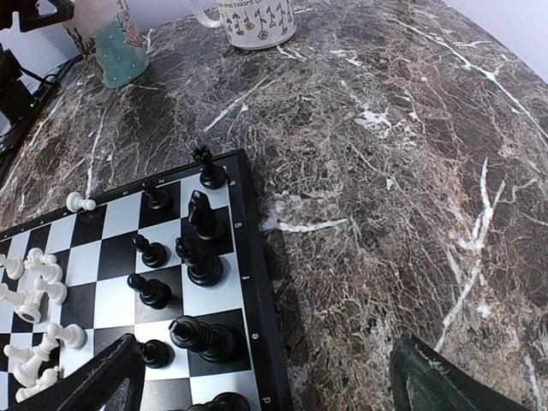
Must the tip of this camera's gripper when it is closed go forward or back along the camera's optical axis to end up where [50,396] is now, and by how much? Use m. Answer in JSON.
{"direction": "back", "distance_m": 0.044}

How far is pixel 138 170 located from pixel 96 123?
13.4cm

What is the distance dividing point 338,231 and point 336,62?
19.1 centimetres

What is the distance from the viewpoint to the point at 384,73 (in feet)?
0.81

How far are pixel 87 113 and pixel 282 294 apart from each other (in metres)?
0.34

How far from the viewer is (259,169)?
209 millimetres

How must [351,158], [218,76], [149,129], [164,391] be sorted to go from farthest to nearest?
[218,76] > [149,129] > [351,158] > [164,391]

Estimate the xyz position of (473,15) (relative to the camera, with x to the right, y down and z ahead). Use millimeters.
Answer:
(328, -302, 316)

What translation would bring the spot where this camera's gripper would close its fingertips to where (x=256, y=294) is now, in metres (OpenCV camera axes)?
(-0.005, -0.008, 0.049)

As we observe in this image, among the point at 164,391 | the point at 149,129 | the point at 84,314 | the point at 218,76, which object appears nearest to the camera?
the point at 164,391

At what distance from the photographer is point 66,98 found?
1.258 feet

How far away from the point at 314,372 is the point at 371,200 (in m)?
0.11

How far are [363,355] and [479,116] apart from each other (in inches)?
8.42

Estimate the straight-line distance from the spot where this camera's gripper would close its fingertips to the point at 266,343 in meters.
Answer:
0.04

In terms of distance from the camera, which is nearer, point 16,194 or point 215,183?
point 215,183

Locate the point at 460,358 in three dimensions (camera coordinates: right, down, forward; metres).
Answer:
(0.101, 0.079, 0.116)

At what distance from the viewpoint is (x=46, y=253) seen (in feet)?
0.61

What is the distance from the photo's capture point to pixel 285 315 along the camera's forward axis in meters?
0.15

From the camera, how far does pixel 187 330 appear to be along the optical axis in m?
0.11

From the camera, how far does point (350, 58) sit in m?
0.27

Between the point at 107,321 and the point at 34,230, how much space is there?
13.4cm

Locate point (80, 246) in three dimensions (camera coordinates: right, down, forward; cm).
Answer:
(-13.5, 2.9, 18.3)

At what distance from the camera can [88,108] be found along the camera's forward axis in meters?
0.33

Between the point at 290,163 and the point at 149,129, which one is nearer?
the point at 290,163

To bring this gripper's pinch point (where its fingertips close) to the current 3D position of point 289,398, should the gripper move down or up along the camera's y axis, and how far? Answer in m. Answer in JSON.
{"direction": "down", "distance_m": 0.035}

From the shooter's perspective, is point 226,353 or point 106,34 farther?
point 106,34

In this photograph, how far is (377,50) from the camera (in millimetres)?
272
